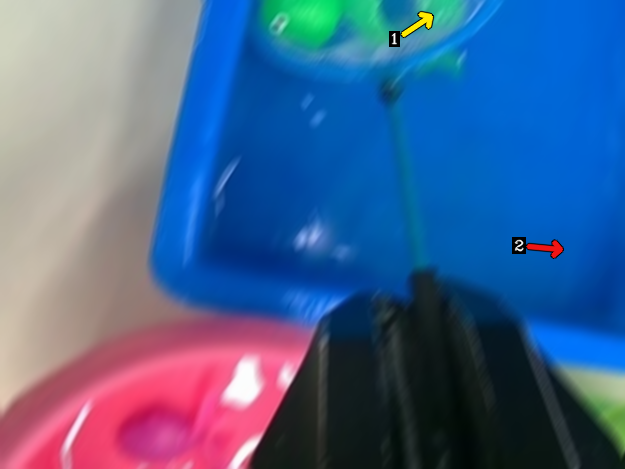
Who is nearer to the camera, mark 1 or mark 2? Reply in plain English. Mark 1 is closer.
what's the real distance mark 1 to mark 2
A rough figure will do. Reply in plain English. I get 4 in.
